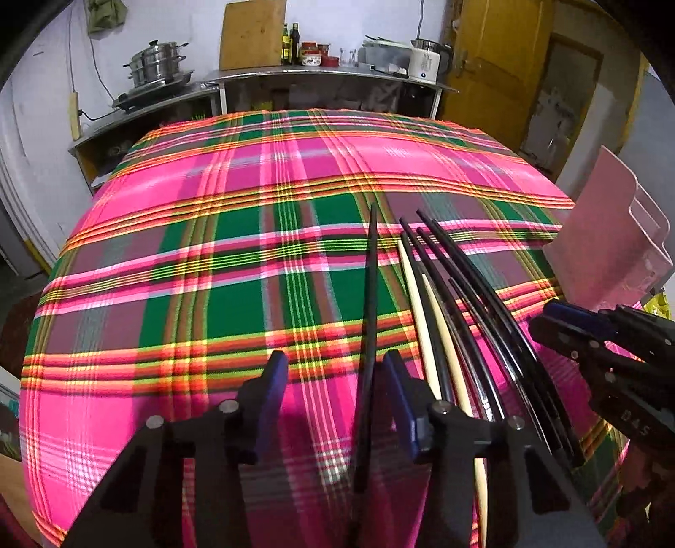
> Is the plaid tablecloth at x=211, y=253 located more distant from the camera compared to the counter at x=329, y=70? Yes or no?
no
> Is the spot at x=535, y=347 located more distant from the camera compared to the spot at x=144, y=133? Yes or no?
no
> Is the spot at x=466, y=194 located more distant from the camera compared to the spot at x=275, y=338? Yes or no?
yes
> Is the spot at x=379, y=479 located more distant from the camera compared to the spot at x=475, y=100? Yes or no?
no
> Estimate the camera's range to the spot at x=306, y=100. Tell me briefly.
111.1 cm from the camera.
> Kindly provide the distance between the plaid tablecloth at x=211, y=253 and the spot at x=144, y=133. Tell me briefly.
Straight line: 120.1 cm.
